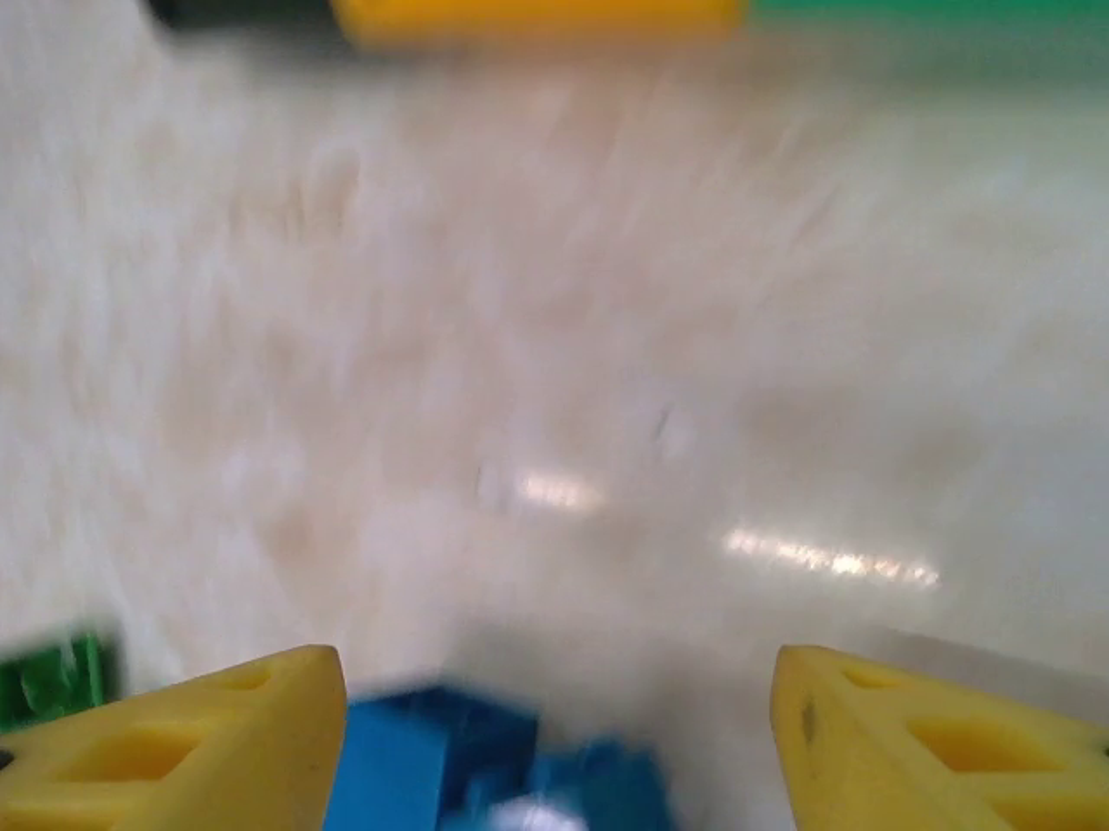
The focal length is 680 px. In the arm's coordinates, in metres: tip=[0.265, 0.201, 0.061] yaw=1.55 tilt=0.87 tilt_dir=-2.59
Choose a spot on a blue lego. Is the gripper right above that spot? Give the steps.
Blue lego: pixel (428, 745)
Going straight down, the gripper lands at: (700, 651)
Offset right in the picture ≈ -0.044 m
Offset up in the picture ≈ -0.017 m
Picture right, in the arm's axes = (cos(yaw), sin(yaw)) = (cos(1.55), sin(1.55)) = (0.021, 1.000)
Picture up, in the arm's axes = (-sin(yaw), cos(yaw)) = (-1.000, 0.021)
Move = offset right × picture right + offset up × picture up = -0.044 × (0.021, 1.000) + (-0.017) × (-1.000, 0.021) = (0.016, -0.044) m
Target = tip + move = (0.265, 0.201) + (0.016, -0.044) = (0.281, 0.157) m
Length of the move = √(0.016² + (-0.044)²) = 0.047 m
Lined up (within 0.02 m)? 0.047 ≥ 0.02, so no
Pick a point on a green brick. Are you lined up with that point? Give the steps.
Green brick: pixel (52, 682)
Going straight down, the gripper lands at: (700, 651)
Offset right in the picture ≈ -0.233 m
Offset up in the picture ≈ -0.019 m
Picture right, in the arm's axes = (cos(yaw), sin(yaw)) = (cos(1.55), sin(1.55)) = (0.021, 1.000)
Picture up, in the arm's axes = (-sin(yaw), cos(yaw)) = (-1.000, 0.021)
Move = offset right × picture right + offset up × picture up = -0.233 × (0.021, 1.000) + (-0.019) × (-1.000, 0.021) = (0.014, -0.233) m
Target = tip + move = (0.265, 0.201) + (0.014, -0.233) = (0.279, -0.032) m
Length of the move = √(0.014² + (-0.233)²) = 0.233 m
Lined up (within 0.02 m)? 0.233 ≥ 0.02, so no
